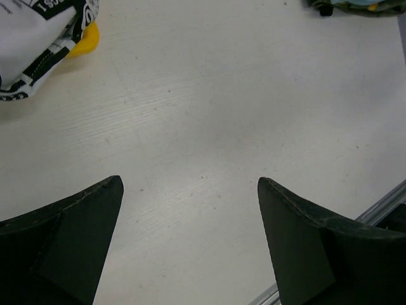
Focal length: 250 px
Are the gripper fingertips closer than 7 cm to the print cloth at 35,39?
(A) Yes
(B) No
(B)
